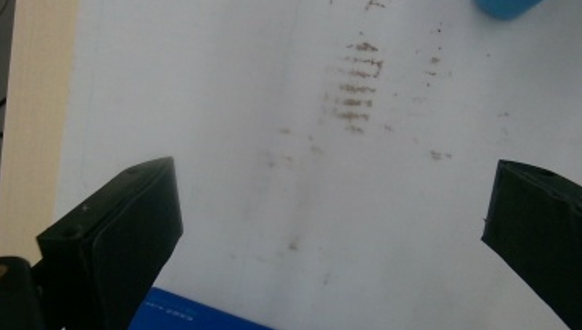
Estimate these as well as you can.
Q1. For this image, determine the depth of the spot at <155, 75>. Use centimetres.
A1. 31.3 centimetres

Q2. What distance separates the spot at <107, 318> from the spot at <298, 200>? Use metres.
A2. 0.240 metres

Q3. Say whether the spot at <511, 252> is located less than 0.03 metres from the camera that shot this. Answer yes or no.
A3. no

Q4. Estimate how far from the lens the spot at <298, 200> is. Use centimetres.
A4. 30.3 centimetres

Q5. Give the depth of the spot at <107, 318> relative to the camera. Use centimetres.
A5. 6.7 centimetres

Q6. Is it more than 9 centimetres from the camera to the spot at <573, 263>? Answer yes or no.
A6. no

